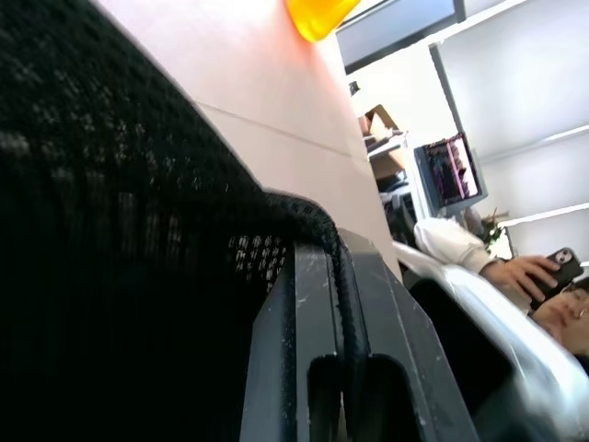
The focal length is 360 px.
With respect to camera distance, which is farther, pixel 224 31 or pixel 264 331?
pixel 224 31

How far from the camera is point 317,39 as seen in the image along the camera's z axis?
0.520 metres

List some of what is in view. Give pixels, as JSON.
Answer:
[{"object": "phone", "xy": [563, 271]}]

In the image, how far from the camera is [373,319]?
0.203 feet

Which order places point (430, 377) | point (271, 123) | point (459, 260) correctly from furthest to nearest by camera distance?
point (459, 260) > point (271, 123) > point (430, 377)

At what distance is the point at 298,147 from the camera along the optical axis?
1.361ft

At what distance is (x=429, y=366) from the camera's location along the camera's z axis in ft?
0.188

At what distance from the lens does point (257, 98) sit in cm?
36.1

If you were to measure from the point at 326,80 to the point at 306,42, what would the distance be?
6.5 centimetres

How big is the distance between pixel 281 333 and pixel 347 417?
0.063ft

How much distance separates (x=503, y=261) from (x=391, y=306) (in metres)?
0.991

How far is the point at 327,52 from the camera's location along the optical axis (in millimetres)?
627

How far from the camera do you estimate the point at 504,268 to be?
88.0 centimetres

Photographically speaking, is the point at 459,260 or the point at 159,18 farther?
the point at 459,260

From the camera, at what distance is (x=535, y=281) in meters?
0.827

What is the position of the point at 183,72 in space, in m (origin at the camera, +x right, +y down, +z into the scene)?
(-0.082, -0.111, 0.264)

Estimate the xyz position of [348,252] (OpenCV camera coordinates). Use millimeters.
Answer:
(11, 6, 74)
